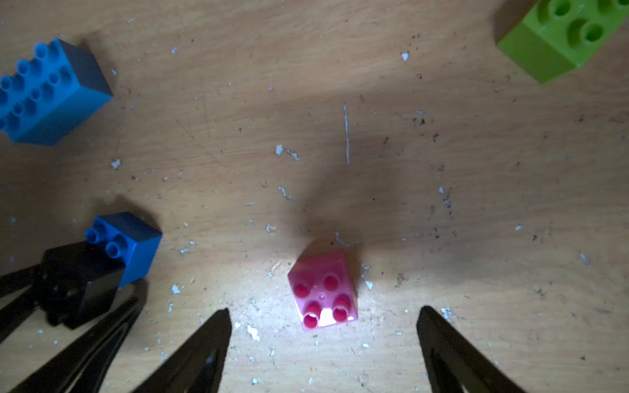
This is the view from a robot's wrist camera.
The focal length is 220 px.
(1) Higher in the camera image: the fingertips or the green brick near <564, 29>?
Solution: In the camera image, the green brick near <564, 29> appears higher than the fingertips.
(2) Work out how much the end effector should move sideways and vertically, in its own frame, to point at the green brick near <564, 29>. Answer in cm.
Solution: Move the gripper 10.6 cm right and 10.5 cm up.
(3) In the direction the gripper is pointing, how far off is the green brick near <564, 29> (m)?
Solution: 0.053 m from the fingertips.
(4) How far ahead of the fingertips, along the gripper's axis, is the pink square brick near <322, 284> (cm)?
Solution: Estimated 2.1 cm.
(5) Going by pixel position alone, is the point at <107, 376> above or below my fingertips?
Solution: The point at <107, 376> appears below the fingertips in the picture.
